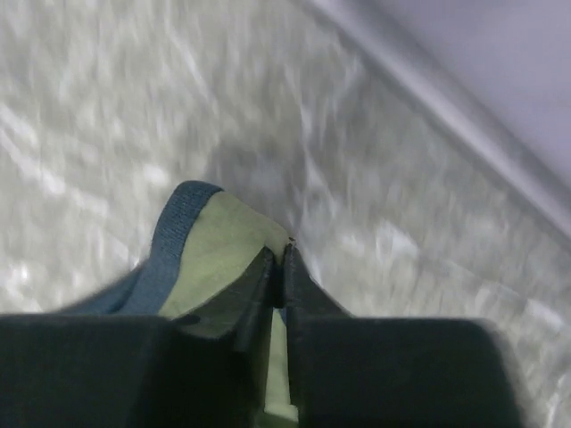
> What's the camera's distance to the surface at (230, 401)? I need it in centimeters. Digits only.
5.8
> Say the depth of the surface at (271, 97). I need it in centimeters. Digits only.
17.4
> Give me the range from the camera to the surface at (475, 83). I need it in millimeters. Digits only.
174
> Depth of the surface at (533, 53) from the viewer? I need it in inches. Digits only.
6.3
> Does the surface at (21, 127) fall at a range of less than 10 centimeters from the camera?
no
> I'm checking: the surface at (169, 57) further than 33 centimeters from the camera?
no
